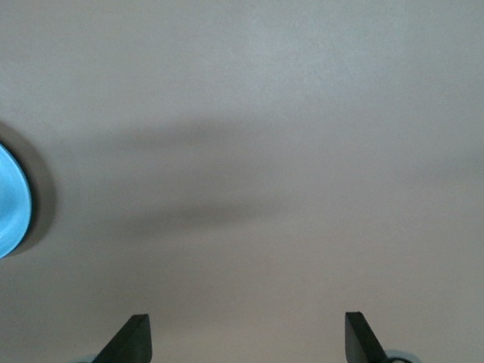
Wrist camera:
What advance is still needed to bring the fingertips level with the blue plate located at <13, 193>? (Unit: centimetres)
26
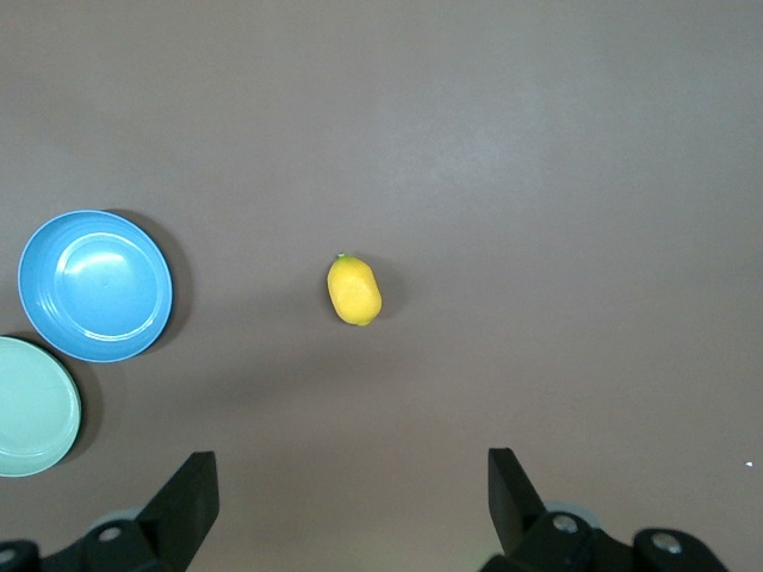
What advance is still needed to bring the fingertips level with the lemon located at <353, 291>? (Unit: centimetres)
38
